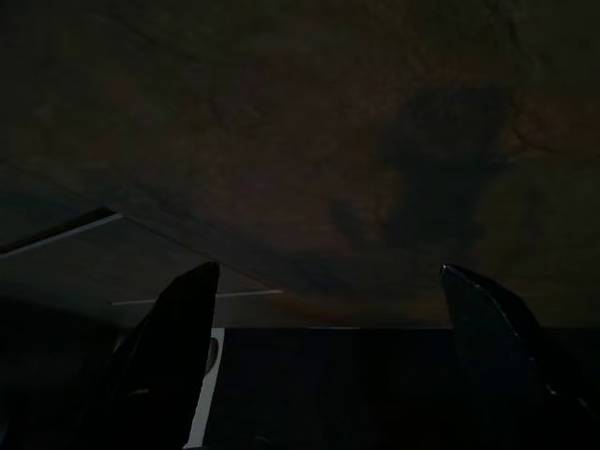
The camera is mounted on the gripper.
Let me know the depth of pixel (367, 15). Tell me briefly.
Approximately 16.1 centimetres.
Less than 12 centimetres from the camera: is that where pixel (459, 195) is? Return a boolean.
false
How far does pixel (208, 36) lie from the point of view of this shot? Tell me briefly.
About 18.0 centimetres.
